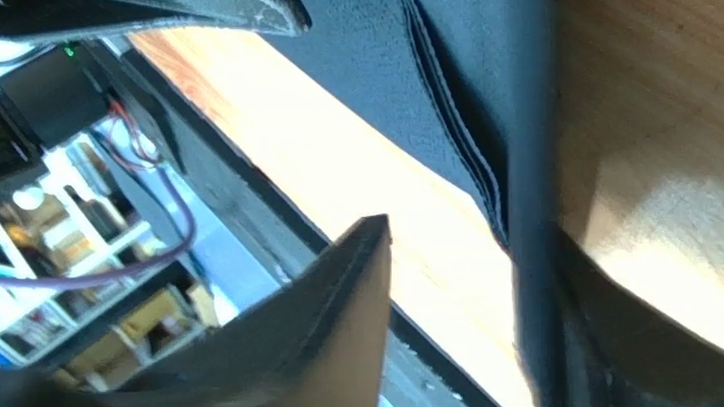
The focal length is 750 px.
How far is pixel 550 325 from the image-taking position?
0.389 feet

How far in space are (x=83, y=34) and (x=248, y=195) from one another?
0.888ft

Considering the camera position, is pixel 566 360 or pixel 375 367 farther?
pixel 375 367

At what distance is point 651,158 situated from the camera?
5.06 inches

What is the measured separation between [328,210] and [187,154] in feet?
0.668

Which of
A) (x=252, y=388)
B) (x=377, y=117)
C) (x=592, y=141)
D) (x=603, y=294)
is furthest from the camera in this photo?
(x=377, y=117)

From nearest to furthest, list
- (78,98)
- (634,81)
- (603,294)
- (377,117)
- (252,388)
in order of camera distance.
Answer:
1. (252,388)
2. (603,294)
3. (634,81)
4. (377,117)
5. (78,98)

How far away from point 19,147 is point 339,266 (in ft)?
1.540

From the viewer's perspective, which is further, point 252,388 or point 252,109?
point 252,109

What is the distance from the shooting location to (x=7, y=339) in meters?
4.313

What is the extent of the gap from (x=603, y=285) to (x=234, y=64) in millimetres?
235

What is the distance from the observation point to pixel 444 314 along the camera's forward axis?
0.294 meters

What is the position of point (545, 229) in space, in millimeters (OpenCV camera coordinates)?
(33, 5, 134)

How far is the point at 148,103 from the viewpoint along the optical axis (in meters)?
0.498

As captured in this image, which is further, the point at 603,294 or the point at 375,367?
the point at 375,367

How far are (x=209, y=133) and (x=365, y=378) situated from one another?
0.356 metres

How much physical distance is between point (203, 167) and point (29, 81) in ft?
0.449

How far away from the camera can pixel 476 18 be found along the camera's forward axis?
0.454 feet

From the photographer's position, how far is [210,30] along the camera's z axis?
309 millimetres

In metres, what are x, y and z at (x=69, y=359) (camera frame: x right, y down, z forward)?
(-1.591, 0.852, 4.457)

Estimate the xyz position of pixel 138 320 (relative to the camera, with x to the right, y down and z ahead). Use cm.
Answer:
(-127.7, 66.8, 463.4)

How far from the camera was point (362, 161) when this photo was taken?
259 mm

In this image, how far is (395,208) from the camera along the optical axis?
0.262m
